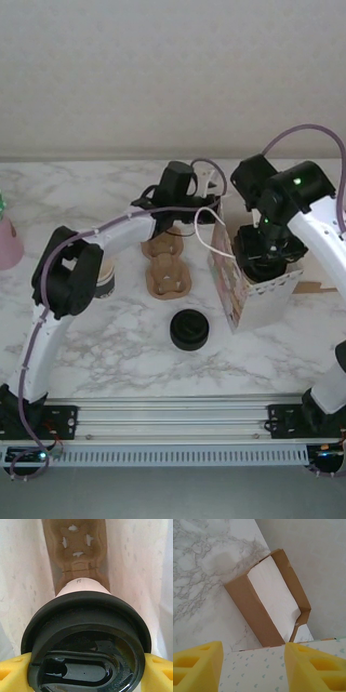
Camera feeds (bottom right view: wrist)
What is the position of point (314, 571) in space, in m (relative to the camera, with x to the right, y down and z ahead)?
(0.192, -0.117, 0.498)

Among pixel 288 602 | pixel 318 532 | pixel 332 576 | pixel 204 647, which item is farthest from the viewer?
pixel 332 576

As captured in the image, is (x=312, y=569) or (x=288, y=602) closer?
(x=288, y=602)

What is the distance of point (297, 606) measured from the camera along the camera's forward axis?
447 mm

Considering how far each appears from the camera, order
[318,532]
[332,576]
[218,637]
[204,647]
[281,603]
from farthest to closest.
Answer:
[332,576] → [318,532] → [281,603] → [218,637] → [204,647]

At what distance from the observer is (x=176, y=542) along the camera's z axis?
0.20 m

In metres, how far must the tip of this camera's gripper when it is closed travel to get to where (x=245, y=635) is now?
0.17

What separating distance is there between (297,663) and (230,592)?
0.21 meters

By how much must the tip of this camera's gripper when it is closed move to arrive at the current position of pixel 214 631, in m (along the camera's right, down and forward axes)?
(-0.066, 0.010, 0.122)

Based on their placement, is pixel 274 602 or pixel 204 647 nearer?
pixel 204 647

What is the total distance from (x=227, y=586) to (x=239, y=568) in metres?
0.07

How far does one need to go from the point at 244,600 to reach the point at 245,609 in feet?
0.06

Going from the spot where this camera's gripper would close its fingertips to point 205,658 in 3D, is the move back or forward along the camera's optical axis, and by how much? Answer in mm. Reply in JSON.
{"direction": "back", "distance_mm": 28}

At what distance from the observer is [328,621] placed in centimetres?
55.8

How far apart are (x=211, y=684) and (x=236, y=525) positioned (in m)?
0.36

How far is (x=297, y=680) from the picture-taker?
7.0cm

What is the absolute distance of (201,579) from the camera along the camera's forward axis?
0.22 meters

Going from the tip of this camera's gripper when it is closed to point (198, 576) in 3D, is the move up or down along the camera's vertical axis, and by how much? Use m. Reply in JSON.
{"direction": "up", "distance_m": 0.076}

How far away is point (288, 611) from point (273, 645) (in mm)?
142

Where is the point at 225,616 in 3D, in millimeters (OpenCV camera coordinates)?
(-59, 20, 240)

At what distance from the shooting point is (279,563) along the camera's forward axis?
406 mm

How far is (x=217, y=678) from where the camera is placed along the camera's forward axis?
0.271 feet

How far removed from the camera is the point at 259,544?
0.41m

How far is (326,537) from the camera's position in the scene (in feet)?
1.44

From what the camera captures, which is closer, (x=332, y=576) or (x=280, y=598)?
(x=280, y=598)

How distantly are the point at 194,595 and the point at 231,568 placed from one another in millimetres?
109

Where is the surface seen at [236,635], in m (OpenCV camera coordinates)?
(-0.041, 0.053, 0.249)
